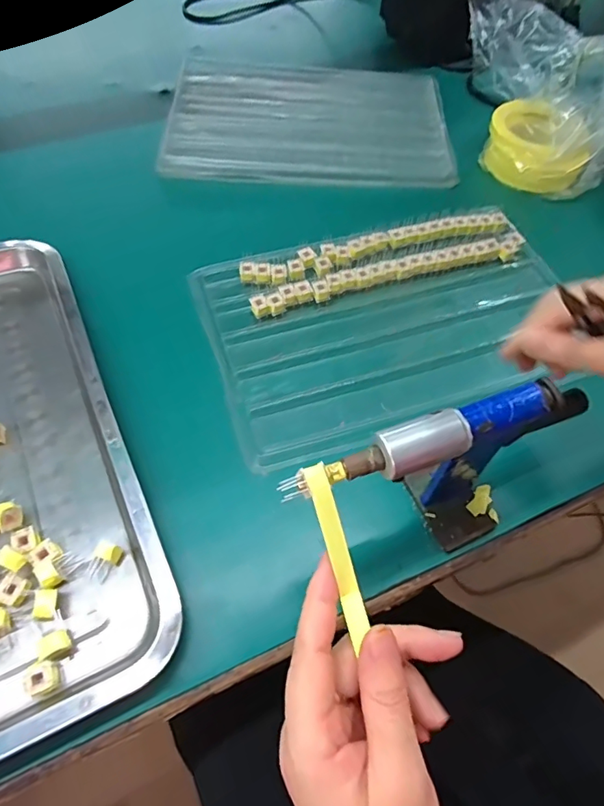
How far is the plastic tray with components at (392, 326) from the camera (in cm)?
43.2
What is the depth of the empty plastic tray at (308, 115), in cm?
58.5
